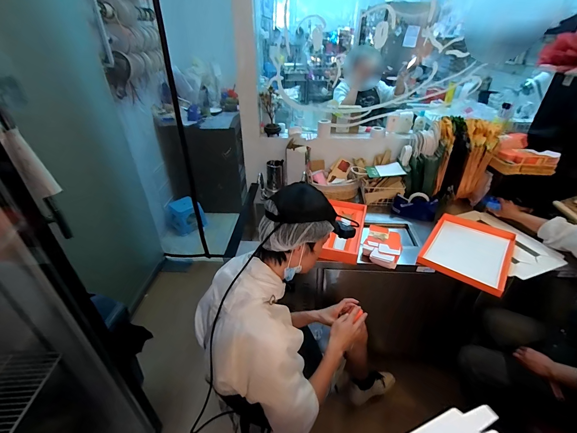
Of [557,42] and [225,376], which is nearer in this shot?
[225,376]

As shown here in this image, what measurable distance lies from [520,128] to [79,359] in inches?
95.68

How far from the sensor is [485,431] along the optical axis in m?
0.51

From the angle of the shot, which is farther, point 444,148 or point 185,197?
point 185,197

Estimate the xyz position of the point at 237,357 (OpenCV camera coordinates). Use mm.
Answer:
(-129, 356, 710)

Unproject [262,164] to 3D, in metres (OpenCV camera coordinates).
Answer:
(-0.158, -0.324, 1.747)

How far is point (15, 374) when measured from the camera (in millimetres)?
823

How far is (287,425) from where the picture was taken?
71.9 centimetres

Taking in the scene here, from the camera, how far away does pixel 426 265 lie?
117.6 cm

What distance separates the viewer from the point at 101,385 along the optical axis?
3.352ft

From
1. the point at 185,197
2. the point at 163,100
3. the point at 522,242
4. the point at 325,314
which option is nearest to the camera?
the point at 325,314

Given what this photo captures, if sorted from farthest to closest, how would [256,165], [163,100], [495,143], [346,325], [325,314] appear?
1. [163,100]
2. [256,165]
3. [495,143]
4. [325,314]
5. [346,325]

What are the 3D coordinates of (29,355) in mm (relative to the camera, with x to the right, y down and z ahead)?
(-787, 424, 856)

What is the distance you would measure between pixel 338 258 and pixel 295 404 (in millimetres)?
607

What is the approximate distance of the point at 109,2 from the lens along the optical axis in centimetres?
174.6

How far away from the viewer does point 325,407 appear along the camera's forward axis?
1.40 metres

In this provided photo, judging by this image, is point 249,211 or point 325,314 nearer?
point 325,314

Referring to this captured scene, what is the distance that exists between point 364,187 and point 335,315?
0.79 meters

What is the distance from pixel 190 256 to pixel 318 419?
4.974ft

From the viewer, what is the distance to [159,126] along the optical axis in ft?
8.00

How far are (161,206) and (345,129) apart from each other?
5.556 ft

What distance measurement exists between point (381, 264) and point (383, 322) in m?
0.77

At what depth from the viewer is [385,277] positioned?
1.76 meters
